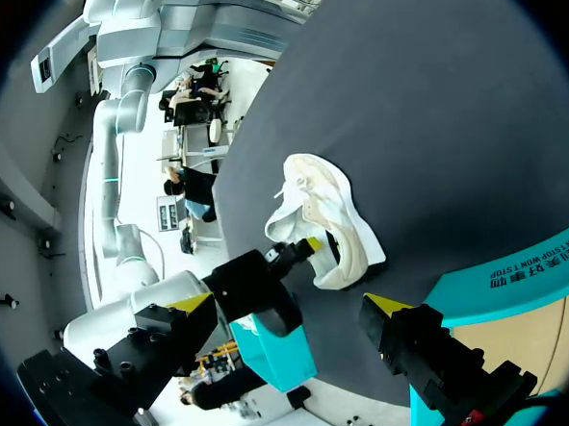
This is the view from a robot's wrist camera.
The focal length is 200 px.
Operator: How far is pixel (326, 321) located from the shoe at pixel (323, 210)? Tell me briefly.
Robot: Approximately 30.9cm.
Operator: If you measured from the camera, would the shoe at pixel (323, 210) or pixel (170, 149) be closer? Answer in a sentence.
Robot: The shoe at pixel (323, 210) is nearer the lens.
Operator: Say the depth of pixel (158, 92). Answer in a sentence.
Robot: I'd estimate 64.4cm.
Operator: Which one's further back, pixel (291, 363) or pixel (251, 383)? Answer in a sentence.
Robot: My answer is pixel (251, 383).
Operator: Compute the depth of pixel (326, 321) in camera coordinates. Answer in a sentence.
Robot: Its depth is about 44.8cm.
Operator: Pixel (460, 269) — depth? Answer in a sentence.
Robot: It's about 19.5cm away.
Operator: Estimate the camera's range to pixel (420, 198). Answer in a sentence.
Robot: Its depth is about 24.9cm.
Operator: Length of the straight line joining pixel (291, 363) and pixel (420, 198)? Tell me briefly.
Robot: Around 54.6cm, point to point.
